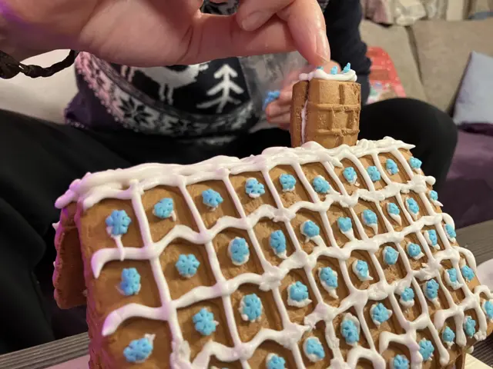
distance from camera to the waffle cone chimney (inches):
12.5
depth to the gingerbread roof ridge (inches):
11.2
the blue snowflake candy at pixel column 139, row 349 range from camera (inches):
9.8
